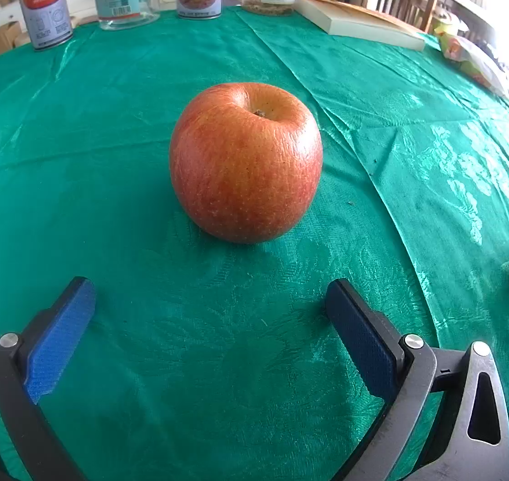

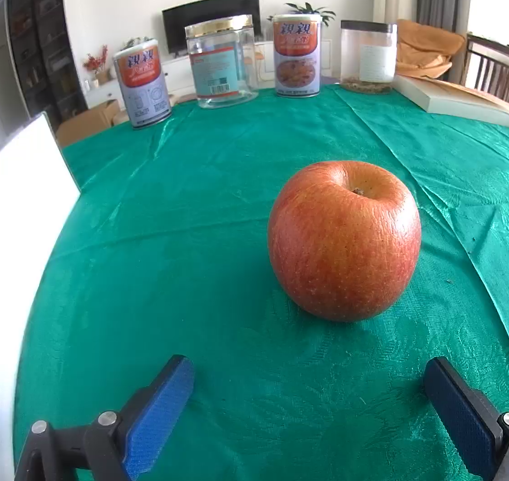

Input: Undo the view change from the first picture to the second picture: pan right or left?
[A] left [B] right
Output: [B] right
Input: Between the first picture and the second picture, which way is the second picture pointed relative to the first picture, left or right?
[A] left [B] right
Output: [A] left
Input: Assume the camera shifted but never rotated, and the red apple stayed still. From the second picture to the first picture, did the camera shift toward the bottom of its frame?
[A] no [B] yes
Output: [B] yes
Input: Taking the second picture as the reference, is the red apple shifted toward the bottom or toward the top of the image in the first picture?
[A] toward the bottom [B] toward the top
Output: [B] toward the top
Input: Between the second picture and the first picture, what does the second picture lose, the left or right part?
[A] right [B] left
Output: [A] right
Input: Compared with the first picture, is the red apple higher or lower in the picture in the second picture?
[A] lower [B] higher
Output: [A] lower
